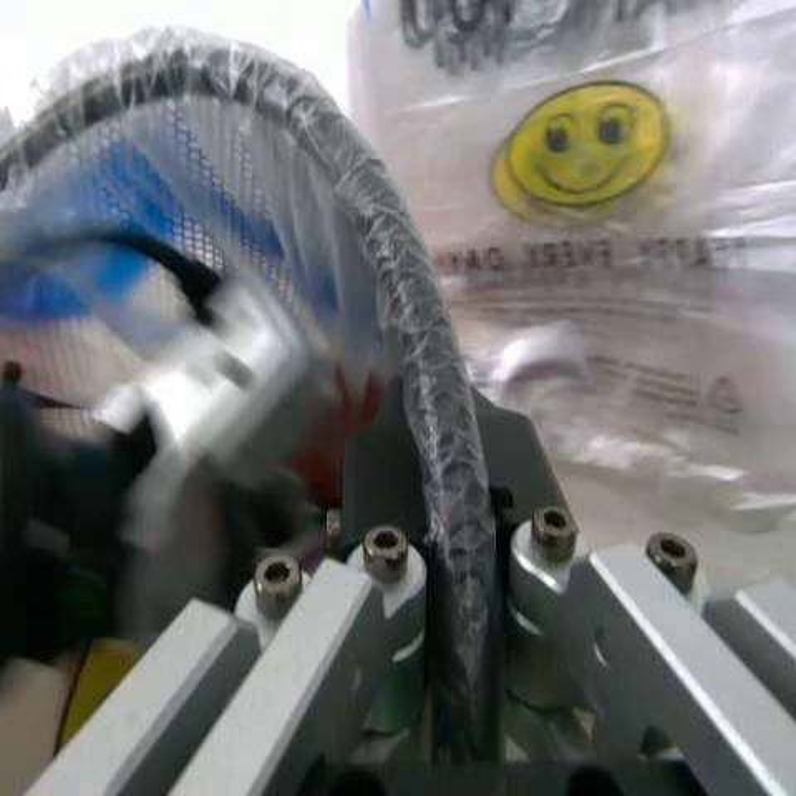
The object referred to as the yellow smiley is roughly twelve centimetres long.
